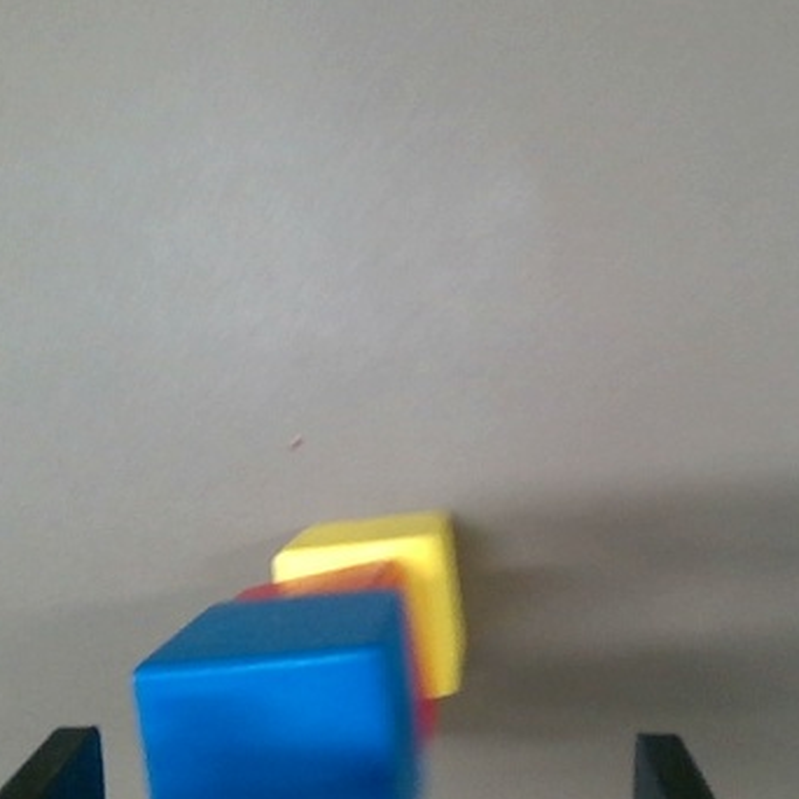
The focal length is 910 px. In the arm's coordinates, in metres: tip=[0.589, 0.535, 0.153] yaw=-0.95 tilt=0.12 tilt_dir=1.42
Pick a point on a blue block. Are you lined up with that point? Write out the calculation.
Blue block: pixel (274, 706)
Spot straight below the gripper: (378, 757)
Error right in the image ≈ -0.018 m
Error up in the image ≈ 0.011 m
Image right, in the arm's axes = (cos(yaw), sin(yaw)) = (cos(-0.95), sin(-0.95)) = (0.582, -0.813)
Image up, in the arm's axes = (-sin(yaw), cos(yaw)) = (0.813, 0.582)
Move = error right × image right + error up × image up = -0.018 × (0.582, -0.813) + 0.011 × (0.813, 0.582) = (-0.002, 0.021) m
Target = tip + move = (0.589, 0.535) + (-0.002, 0.021) = (0.587, 0.556) m
Distance to move = √((-0.002)² + 0.021²) = 0.021 m
Lined up (within 0.02 m)? 0.021 ≥ 0.02, so no
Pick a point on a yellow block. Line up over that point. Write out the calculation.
Yellow block: pixel (410, 540)
Spot straight below the gripper: (378, 757)
Error right in the image ≈ -0.006 m, ignoring height (the point only appears right of the landing spot because of the viewpoint)
Error up in the image ≈ 0.023 m
Image right, in the arm's axes = (cos(yaw), sin(yaw)) = (cos(-0.95), sin(-0.95)) = (0.582, -0.813)
Image up, in the arm's axes = (-sin(yaw), cos(yaw)) = (0.813, 0.582)
Move = error right × image right + error up × image up = -0.006 × (0.582, -0.813) + 0.023 × (0.813, 0.582) = (0.015, 0.018) m
Target = tip + move = (0.589, 0.535) + (0.015, 0.018) = (0.604, 0.553) m
Distance to move = √(0.015² + 0.018²) = 0.023 m
Already lined up (within 0.02 m)? 0.023 ≥ 0.02, so no
